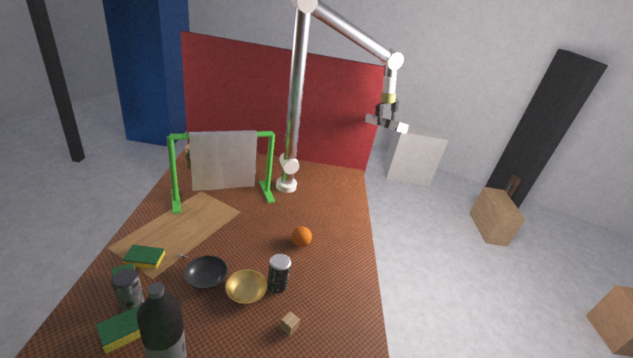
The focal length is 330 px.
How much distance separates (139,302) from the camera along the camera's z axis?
94.3 centimetres

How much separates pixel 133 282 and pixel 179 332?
0.249 meters

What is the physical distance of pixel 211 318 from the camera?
96.8 centimetres

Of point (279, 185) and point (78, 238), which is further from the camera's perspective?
point (78, 238)

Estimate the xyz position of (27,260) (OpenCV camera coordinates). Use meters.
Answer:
(-1.809, 0.512, 2.079)

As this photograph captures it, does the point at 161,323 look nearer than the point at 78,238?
Yes

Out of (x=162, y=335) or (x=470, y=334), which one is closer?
(x=162, y=335)

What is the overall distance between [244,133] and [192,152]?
0.681ft

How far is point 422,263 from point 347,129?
4.777 feet

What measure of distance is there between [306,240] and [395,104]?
2.511 ft

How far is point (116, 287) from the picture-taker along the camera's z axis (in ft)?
2.865

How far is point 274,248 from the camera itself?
4.052 ft

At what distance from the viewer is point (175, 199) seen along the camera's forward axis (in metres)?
1.346

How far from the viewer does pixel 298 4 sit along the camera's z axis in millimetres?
1098

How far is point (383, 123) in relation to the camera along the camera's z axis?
1.516 meters

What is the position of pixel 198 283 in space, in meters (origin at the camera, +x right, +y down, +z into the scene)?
(-0.374, 0.333, 1.054)

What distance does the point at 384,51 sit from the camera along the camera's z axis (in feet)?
4.444
